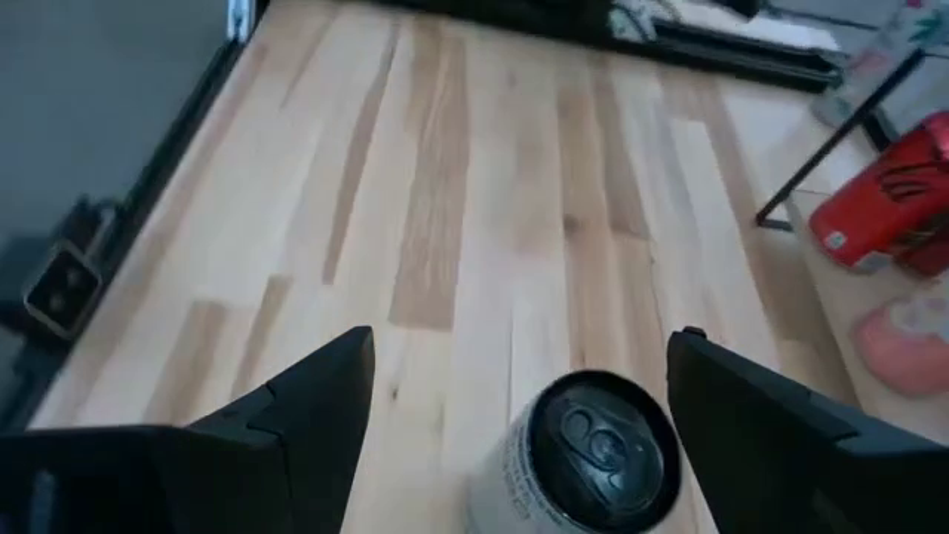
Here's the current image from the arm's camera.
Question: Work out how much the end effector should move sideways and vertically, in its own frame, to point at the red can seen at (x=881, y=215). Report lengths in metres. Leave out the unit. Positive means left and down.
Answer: (-0.277, 0.028)

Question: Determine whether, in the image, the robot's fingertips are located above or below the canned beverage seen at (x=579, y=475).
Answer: above

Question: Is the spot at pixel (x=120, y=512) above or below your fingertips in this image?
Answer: below

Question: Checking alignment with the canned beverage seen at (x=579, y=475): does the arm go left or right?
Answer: right

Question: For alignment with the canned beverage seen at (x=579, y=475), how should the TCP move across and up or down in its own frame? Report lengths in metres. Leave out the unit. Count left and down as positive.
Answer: (-0.022, 0.062)

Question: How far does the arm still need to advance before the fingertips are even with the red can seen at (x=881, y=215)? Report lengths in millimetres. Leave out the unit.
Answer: 238

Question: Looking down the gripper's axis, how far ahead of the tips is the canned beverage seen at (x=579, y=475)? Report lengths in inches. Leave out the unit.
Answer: 1.1

